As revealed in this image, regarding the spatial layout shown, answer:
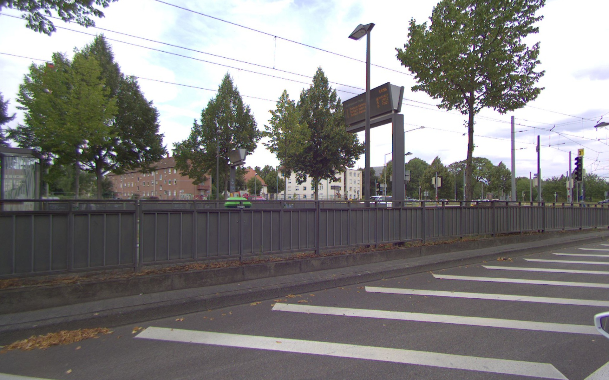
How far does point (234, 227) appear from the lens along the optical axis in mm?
4849

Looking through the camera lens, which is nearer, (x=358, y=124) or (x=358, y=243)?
(x=358, y=243)

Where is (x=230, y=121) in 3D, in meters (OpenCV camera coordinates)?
(-6.43, -5.73, 26.19)

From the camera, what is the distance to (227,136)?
3052 cm

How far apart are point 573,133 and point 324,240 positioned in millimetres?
20165

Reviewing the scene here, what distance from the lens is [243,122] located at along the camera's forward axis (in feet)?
94.9

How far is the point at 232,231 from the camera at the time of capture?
4.81 meters

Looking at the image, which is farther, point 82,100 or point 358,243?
point 82,100

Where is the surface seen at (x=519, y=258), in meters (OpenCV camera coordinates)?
(4.82, 1.44, 7.07)

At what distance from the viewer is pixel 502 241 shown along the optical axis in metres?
8.46

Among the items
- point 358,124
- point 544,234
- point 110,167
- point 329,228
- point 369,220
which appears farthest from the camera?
point 110,167

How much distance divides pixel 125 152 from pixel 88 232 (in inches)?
885

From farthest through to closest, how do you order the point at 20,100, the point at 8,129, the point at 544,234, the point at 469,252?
the point at 8,129 > the point at 20,100 > the point at 544,234 > the point at 469,252

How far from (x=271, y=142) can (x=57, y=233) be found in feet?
49.9

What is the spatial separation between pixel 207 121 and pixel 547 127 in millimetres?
29060

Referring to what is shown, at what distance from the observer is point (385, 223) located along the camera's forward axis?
652cm

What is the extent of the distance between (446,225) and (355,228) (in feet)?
9.24

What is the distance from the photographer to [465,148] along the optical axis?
8.82 meters

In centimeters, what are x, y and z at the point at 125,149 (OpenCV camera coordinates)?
(-1413, -321, 2428)

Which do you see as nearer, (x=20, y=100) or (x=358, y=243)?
(x=358, y=243)

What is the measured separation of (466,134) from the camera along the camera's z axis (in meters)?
8.79

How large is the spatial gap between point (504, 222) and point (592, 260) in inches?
84.6

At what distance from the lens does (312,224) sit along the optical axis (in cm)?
560
